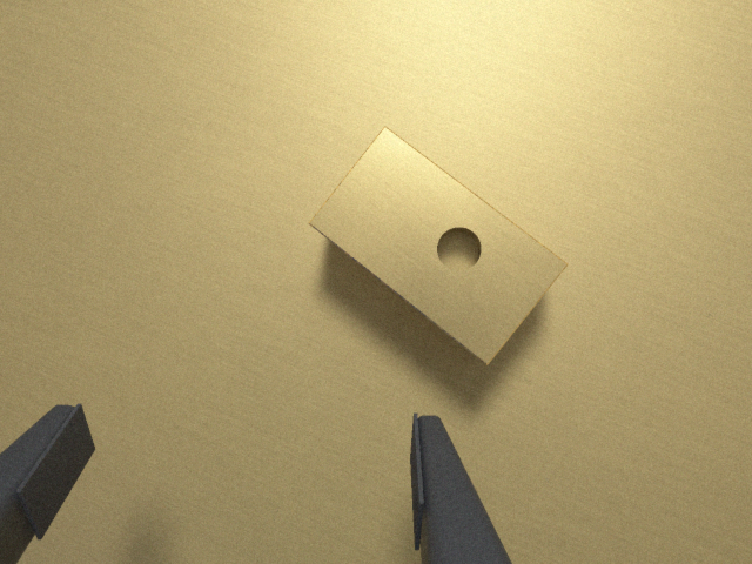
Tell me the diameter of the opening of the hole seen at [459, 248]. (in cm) 1.4
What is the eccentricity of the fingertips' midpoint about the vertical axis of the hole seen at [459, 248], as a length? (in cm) 7.8
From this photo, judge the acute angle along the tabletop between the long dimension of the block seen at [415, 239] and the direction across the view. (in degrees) 39
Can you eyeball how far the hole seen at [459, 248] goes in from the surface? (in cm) 1.1
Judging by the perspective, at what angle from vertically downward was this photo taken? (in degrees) 7
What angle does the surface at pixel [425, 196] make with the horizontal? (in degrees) 0
